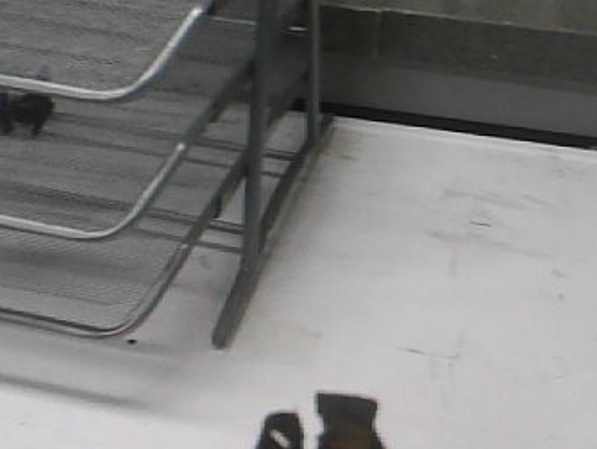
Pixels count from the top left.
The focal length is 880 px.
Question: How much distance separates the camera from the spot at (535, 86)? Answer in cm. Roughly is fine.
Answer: I'd estimate 68 cm.

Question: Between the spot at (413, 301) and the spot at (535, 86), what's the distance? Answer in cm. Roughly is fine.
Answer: 24 cm or so.

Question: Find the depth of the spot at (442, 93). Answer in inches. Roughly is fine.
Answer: Looks like 28 in.

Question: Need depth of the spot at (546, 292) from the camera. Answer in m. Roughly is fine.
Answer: Around 0.54 m.

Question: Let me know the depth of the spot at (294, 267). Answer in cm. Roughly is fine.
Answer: 55 cm or so.

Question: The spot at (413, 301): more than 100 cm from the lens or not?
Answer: No

